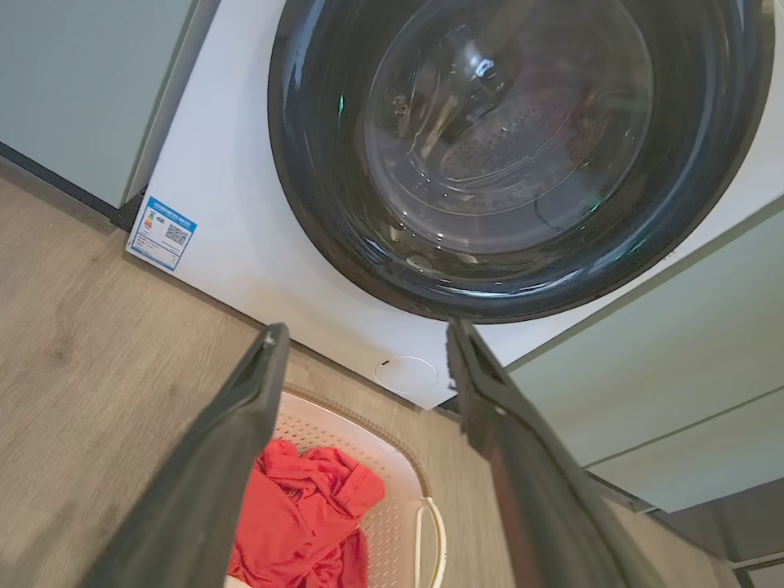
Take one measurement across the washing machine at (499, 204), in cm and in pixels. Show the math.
Actual size: about 77.1 cm
Edges: (141, 204), (767, 204)
Size in pixels = 767 - 141 = 626 px
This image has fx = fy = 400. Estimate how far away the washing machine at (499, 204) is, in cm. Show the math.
Depth = focal length * actual size / size in pixels = 400 * 77.1 / 626 = 49.3 cm
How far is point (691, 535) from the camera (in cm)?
119.6
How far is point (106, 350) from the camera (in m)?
0.517
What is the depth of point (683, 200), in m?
0.419
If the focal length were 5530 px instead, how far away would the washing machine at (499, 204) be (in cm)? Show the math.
Depth = focal length * actual size / size in pixels = 5530 * 77.1 / 626 = 681.1 cm
